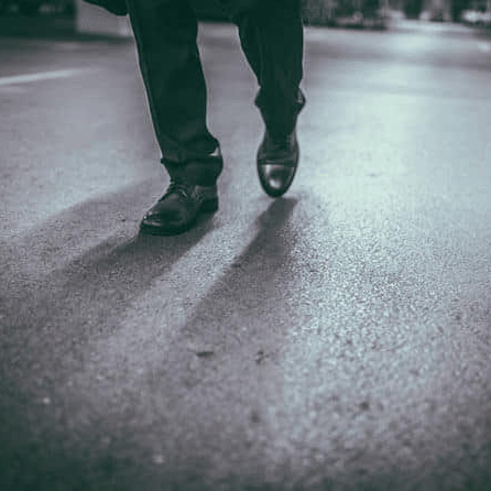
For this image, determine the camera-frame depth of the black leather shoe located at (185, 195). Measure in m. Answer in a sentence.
The distance between the camera and the black leather shoe located at (185, 195) comes out to 2.28 m.
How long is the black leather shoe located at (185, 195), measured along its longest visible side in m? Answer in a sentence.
Along its longest axis, the black leather shoe located at (185, 195) measures 0.29 m.
